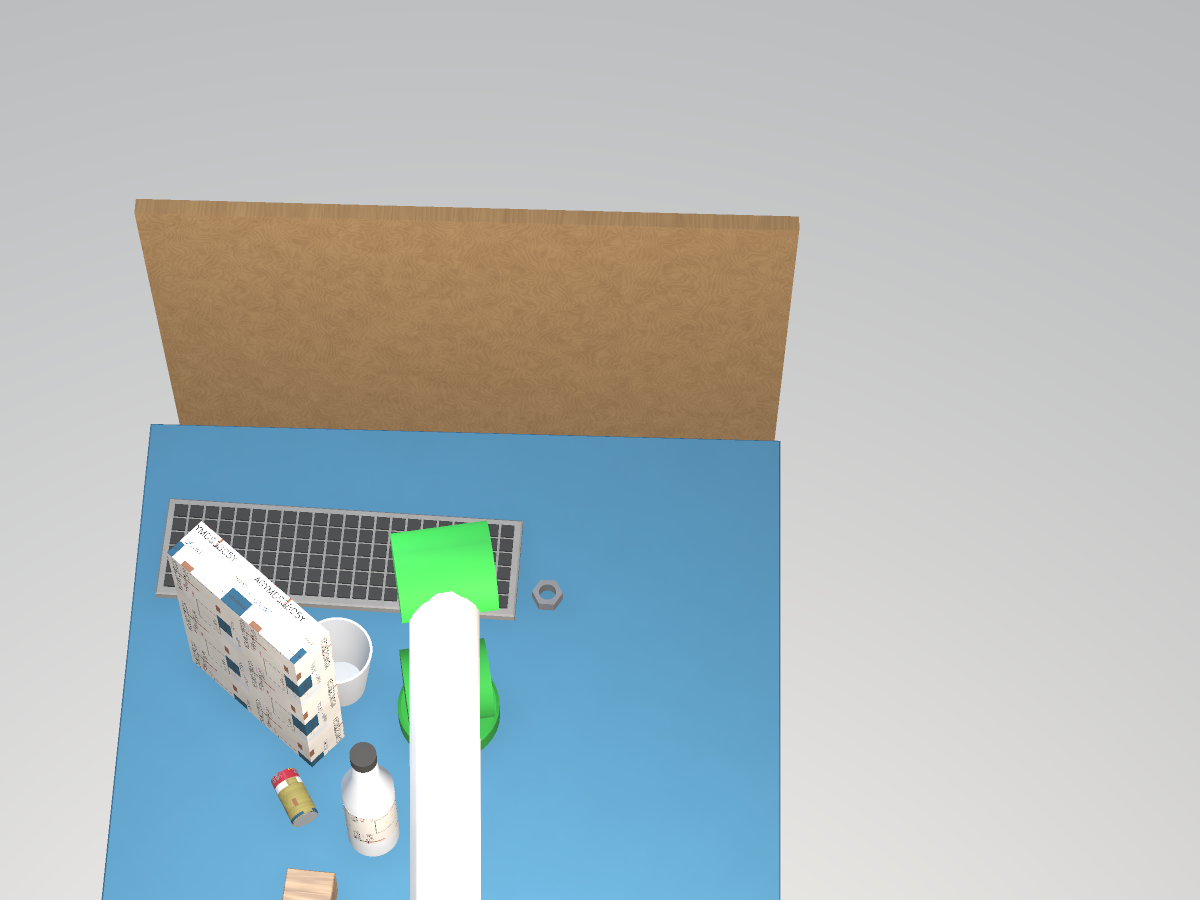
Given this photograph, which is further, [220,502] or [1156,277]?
[1156,277]

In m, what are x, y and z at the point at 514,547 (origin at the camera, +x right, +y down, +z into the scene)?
(-0.104, 0.118, 3.986)

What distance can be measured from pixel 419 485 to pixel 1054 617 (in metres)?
1.156

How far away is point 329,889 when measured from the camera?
146.93 inches

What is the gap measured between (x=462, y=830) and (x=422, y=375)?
115.1 centimetres

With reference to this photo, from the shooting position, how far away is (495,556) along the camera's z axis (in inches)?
156.58

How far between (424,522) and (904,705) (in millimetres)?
991

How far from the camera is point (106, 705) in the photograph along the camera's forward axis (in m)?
4.683

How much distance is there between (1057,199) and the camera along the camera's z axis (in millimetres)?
5104

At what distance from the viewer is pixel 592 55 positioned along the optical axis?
5225mm

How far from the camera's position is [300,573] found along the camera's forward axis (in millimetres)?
3964

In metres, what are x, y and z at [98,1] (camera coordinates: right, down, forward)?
(-0.804, -0.719, 5.266)

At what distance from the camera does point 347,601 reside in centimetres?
395.0

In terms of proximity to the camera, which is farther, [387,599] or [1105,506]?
[1105,506]

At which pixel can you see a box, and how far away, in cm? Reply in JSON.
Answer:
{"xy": [257, 643], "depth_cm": 365.7}

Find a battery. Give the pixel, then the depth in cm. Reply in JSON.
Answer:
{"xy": [294, 797], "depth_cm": 380.9}

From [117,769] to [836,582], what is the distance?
131.3 cm

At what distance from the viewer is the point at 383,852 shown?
3.806 metres

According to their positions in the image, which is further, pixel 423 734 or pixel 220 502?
pixel 220 502
